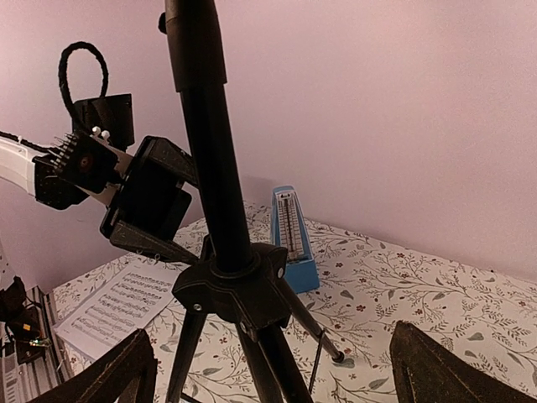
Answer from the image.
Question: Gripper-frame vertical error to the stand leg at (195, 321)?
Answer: 0.030 m down

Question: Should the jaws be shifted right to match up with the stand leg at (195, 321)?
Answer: nope

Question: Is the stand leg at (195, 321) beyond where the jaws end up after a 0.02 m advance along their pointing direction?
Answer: yep

